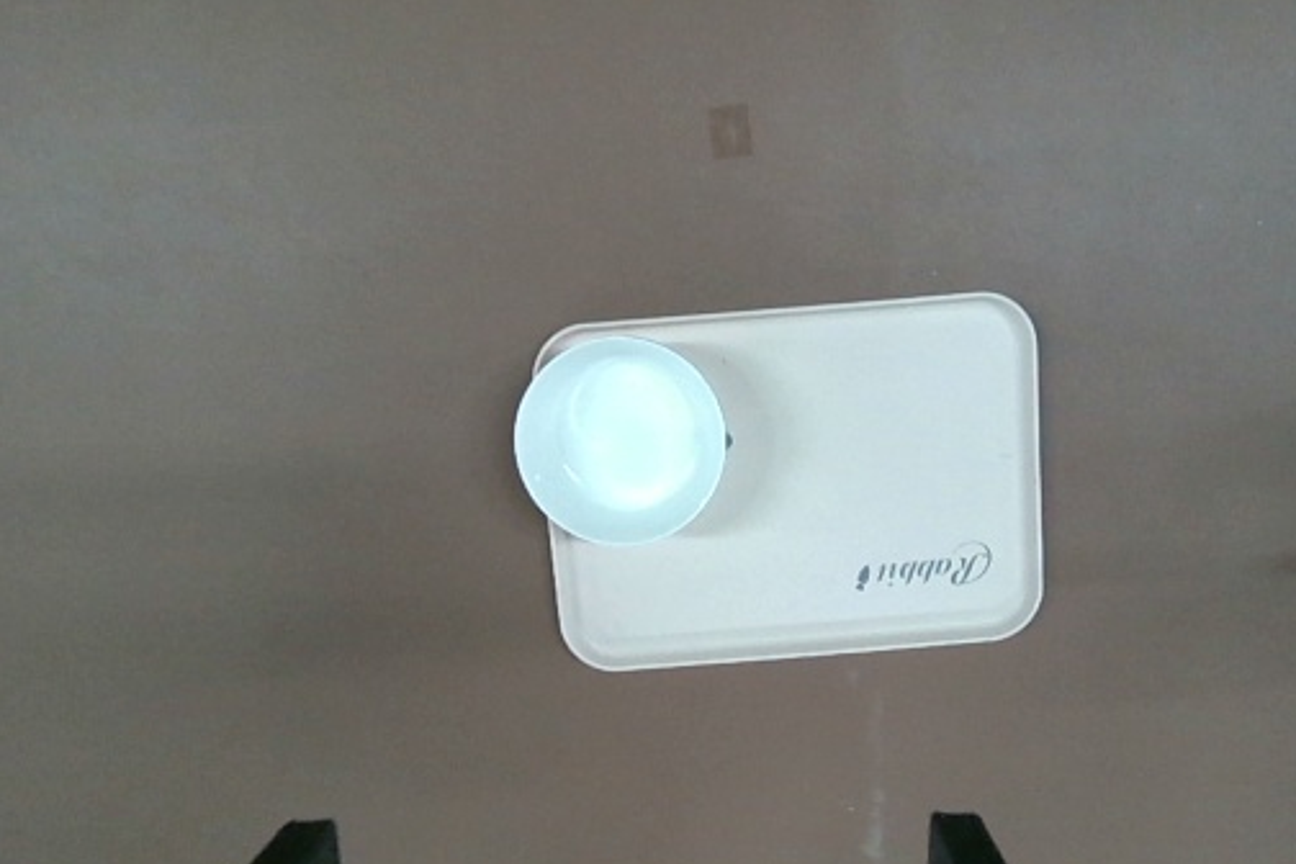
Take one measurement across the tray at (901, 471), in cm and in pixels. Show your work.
Physical span ≈ 21.8 cm
Edge pixels: (783, 310), (810, 654)
Span in pixels = √((810 - 783)² + (654 - 310)²) = 345 px
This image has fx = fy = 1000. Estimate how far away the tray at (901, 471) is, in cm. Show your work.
Distance = focal length · physical span / span in pixels = 1000 · 21.8 / 345 = 63.2 cm
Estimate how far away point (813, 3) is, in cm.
57.5
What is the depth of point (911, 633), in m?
0.636
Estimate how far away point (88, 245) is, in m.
0.594
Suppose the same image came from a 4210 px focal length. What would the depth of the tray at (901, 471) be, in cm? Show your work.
Distance = focal length · physical span / span in pixels = 4210 · 21.8 / 345 = 266.0 cm
